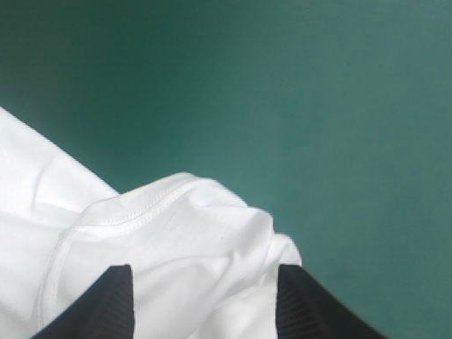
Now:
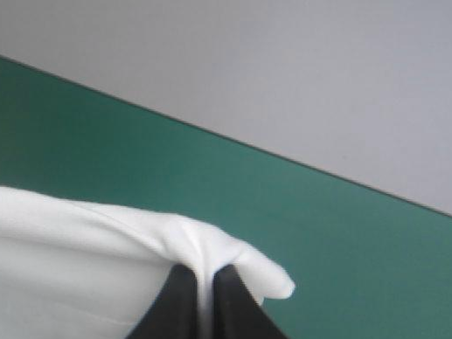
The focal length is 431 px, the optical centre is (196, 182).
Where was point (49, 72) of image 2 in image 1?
out of view
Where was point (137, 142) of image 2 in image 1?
out of view
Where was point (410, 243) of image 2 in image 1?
out of view
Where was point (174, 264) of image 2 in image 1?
moved
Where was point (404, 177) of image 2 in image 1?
out of view
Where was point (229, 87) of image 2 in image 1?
out of view
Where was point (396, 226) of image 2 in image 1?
out of view
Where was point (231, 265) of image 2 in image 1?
moved
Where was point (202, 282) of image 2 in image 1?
moved
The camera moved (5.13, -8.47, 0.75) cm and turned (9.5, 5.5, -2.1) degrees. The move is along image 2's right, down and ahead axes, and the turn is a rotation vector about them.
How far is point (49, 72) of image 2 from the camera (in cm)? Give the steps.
Same point in image 1: out of view, so can't triangulate
Depth by eye ≈ 40.1 cm
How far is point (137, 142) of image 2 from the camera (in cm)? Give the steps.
Same point in image 1: out of view, so can't triangulate
Depth by eye ≈ 36.7 cm
